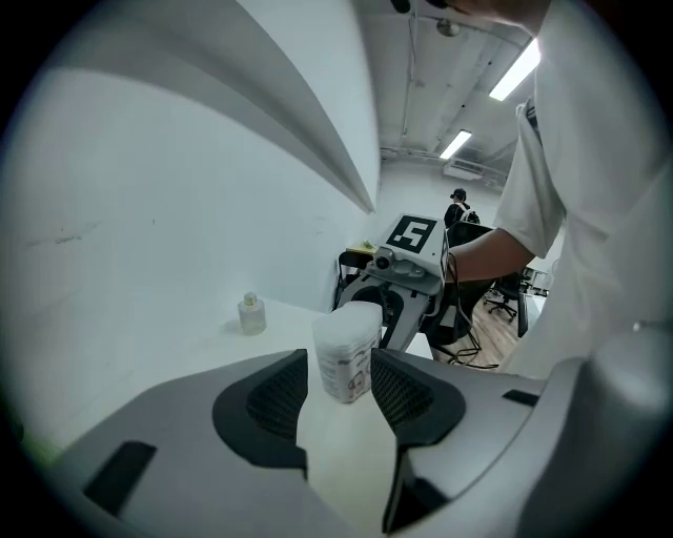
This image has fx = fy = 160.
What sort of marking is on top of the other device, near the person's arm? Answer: A black-and-white square fiducial-style marker.
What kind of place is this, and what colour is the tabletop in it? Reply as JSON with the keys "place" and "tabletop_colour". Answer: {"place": "indoor office or lab-like room", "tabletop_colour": "white"}
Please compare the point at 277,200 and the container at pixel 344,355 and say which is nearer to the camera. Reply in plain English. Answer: The nearer one is the container at pixel 344,355.
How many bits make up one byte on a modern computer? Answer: Eight bits.
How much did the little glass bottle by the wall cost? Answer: Can't tell from the photo.
